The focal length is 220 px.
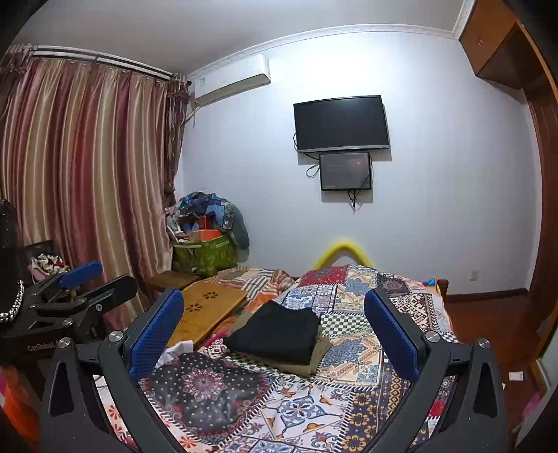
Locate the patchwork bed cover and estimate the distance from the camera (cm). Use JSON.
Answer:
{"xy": [352, 352], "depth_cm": 48.6}

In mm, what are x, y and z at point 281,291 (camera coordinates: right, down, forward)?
(56, 346, 1208)

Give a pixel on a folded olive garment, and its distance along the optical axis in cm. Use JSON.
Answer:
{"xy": [314, 359], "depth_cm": 48.7}

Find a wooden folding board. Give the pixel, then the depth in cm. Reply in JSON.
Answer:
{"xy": [206, 309], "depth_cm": 88.8}

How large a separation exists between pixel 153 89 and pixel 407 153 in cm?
250.6

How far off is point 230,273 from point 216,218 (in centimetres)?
62.8

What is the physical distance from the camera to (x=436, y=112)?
113.4cm

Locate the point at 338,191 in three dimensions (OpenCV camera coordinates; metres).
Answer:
(0.524, -0.317, 1.624)

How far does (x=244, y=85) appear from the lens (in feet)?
5.615

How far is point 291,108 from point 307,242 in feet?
3.847

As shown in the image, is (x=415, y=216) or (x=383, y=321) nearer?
(x=383, y=321)

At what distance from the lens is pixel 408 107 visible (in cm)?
123.2

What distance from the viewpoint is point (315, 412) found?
0.292 metres

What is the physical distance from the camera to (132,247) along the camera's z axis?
152.3 cm

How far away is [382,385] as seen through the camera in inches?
13.68

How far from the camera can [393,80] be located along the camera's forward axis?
1.219 m

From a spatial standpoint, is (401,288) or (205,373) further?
(401,288)

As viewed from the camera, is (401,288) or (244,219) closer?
(401,288)

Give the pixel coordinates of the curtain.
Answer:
(80,174)

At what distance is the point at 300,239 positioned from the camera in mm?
1825

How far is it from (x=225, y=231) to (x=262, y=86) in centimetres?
140.4
